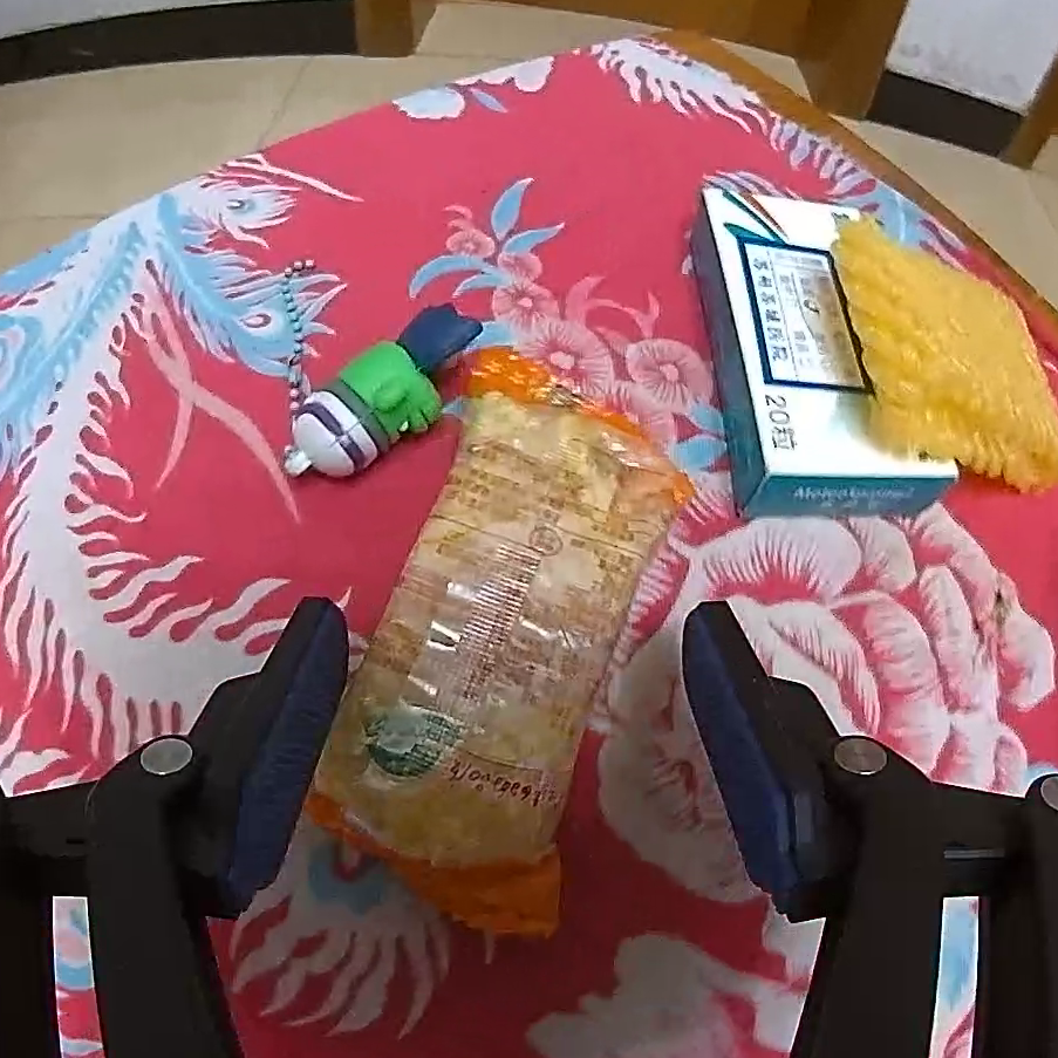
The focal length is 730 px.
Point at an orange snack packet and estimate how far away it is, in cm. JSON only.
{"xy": [456, 732], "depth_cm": 10.9}
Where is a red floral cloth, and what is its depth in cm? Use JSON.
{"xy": [7, 553], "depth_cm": 13.8}
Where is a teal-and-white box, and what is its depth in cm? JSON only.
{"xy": [782, 330], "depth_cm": 15.8}
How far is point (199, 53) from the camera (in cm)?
122.2
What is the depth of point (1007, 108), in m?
1.115
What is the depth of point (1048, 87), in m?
1.045
